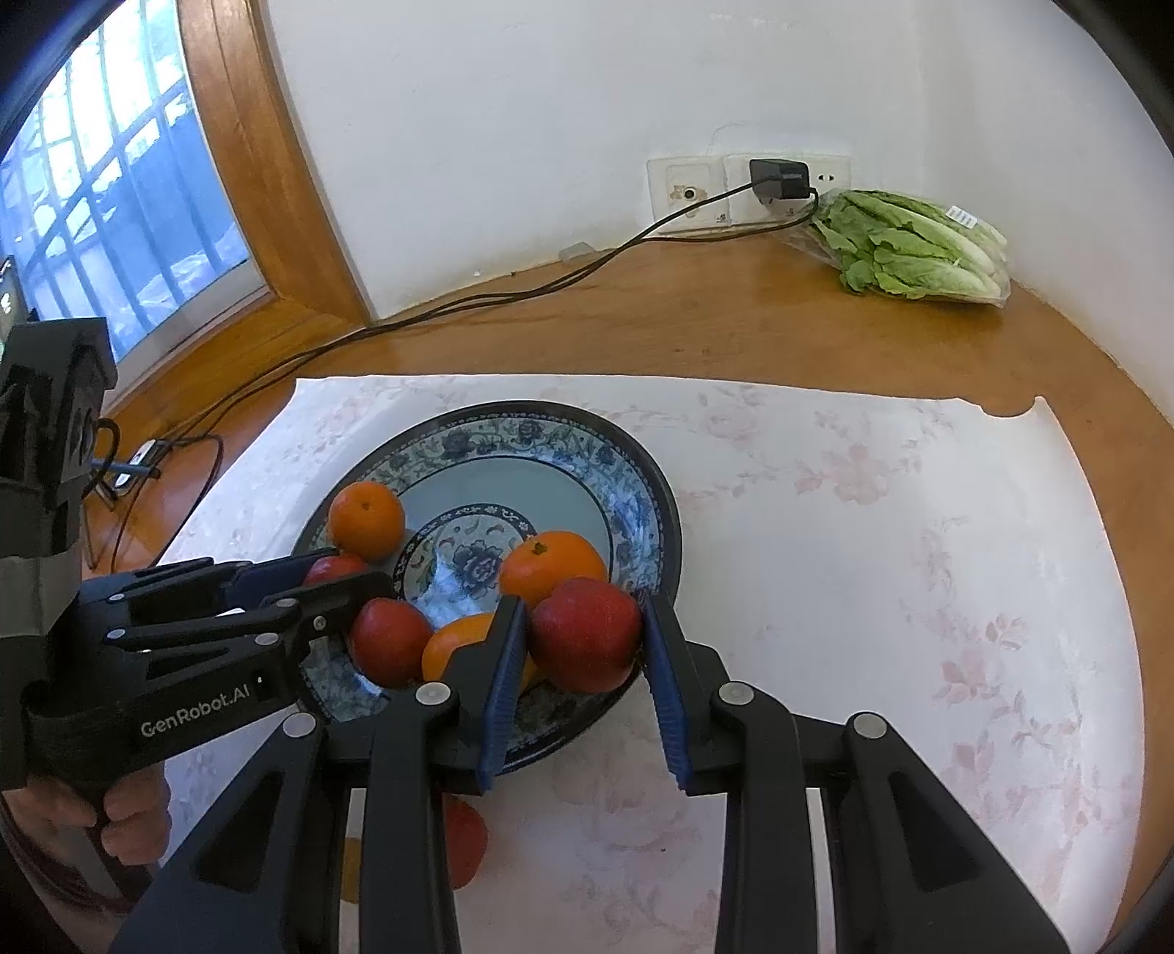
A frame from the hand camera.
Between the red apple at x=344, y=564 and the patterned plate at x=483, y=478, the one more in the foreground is the red apple.
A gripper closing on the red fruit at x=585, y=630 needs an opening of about 0.028 metres.
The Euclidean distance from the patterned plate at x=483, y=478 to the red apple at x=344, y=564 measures 0.079 metres.
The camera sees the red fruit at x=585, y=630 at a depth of 0.106 metres.
